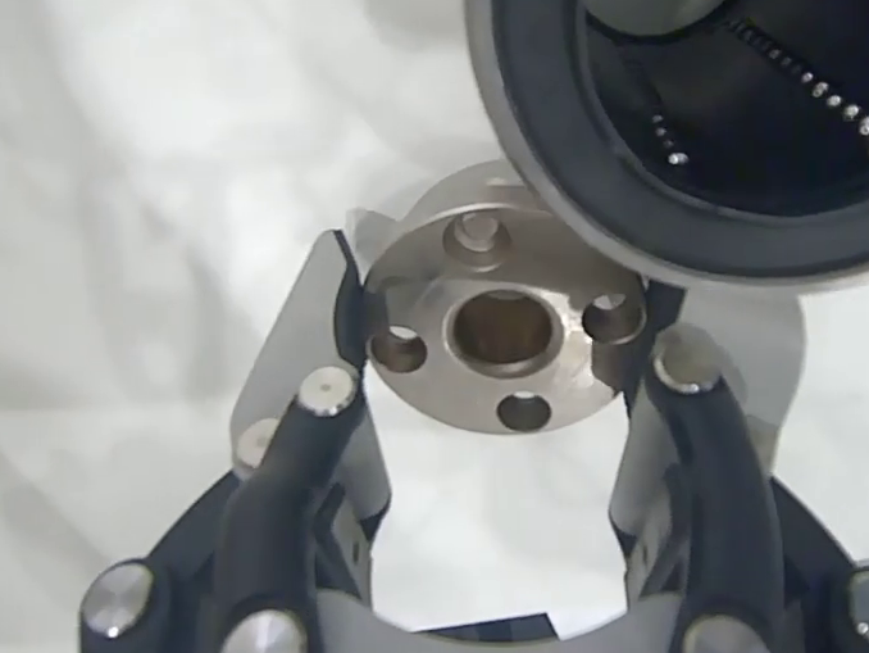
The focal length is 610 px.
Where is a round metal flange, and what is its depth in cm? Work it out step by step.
Location: (504, 326)
Edges: (394, 232), (603, 405)
Apparent size = √((603 - 394)² + (405 - 232)²) = 271 px
Actual size ≈ 5.1 cm
Distance from the camera = focal length · actual size / apparent size = 610 · 5.1 / 271 = 11.5 cm
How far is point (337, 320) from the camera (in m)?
0.103
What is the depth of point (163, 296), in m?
0.147
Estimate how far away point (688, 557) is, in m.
0.065
